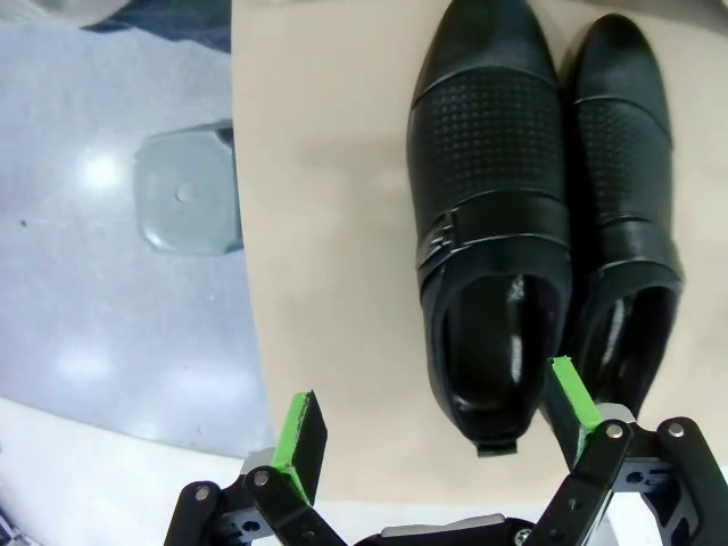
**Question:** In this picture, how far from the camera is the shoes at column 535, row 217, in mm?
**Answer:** 174 mm.

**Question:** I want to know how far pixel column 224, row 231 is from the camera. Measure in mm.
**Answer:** 812 mm.

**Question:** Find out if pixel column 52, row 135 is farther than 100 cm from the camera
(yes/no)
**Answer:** Yes.

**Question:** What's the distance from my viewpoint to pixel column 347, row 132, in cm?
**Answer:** 25.7 cm.

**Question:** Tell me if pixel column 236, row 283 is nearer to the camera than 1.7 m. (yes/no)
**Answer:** Yes.

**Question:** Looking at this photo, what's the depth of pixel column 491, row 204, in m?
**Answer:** 0.182 m.

